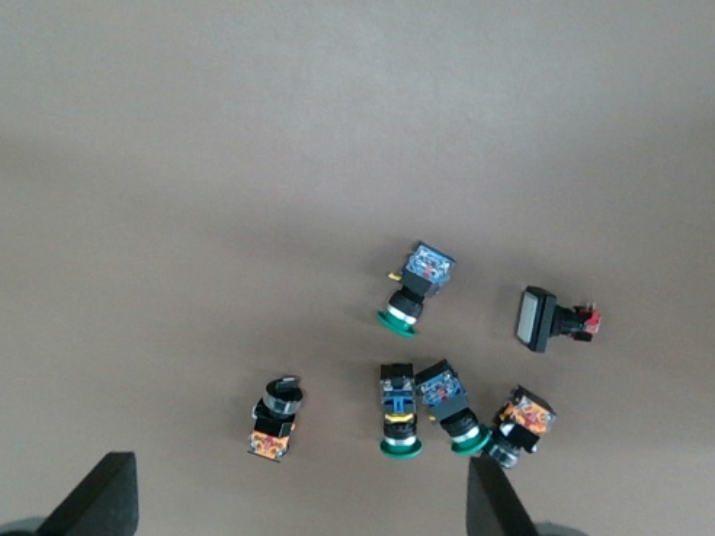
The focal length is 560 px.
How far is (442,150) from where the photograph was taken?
0.472 meters

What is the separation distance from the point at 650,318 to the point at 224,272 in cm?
37.6

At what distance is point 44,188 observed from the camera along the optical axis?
50.0 centimetres

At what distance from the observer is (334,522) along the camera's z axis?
55.0cm

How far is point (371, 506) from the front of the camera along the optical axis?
0.545 m

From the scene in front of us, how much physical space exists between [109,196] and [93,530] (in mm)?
428

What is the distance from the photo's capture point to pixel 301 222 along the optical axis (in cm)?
49.2

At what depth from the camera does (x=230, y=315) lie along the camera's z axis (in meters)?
0.514

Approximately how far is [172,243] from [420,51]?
0.271 m

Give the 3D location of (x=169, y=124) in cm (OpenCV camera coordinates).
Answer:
(-16.3, -12.5, 48.2)

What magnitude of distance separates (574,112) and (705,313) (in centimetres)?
20.7

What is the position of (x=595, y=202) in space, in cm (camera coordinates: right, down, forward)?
(19.9, -5.5, 47.3)

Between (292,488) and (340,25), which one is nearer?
(340,25)

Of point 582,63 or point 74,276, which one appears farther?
point 74,276

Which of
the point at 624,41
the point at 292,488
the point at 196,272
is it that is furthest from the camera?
the point at 292,488

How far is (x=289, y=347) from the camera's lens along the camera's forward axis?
0.516 meters

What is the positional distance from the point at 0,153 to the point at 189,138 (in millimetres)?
178

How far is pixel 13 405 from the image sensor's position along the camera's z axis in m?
0.547

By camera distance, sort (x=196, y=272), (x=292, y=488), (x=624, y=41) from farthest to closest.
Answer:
1. (x=292, y=488)
2. (x=196, y=272)
3. (x=624, y=41)

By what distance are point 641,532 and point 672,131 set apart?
1.208ft

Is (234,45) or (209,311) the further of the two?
(209,311)

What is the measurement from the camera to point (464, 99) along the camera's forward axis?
1.519 ft

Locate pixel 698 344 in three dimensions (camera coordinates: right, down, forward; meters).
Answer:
(0.296, 0.067, 0.492)
